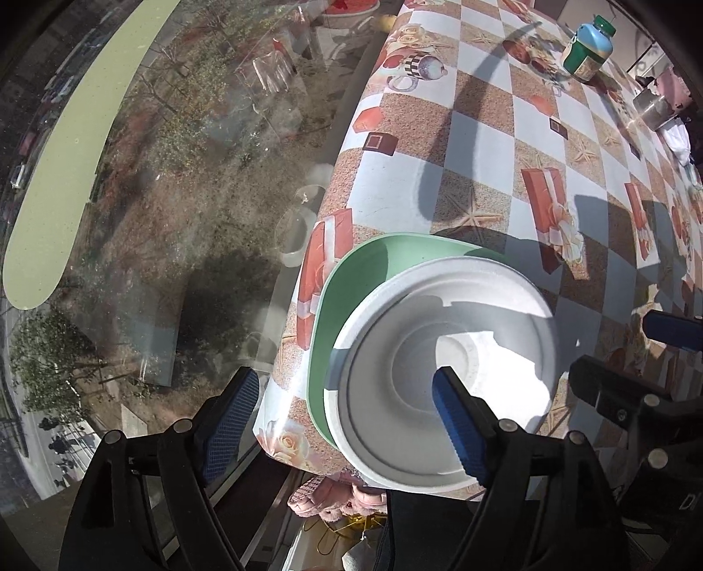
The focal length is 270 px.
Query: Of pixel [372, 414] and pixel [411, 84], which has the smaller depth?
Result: pixel [372, 414]
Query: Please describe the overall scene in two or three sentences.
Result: A table with a checked, patterned covering stands in bright sunlight beside a window, with a round white dish resting on a green one near its edge. A bottle and a few other items are at the far end of the table, and trees and bare ground are visible through the glass. Black gripper fingers with blue pads reach in from the bottom of the view.
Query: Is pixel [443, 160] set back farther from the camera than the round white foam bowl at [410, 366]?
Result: yes
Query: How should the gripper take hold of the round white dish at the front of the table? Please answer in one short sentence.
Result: It should pinch the rim gently, with one finger inside and one outside, to avoid crushing or tipping it.
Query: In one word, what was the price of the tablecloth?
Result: Indeterminable.
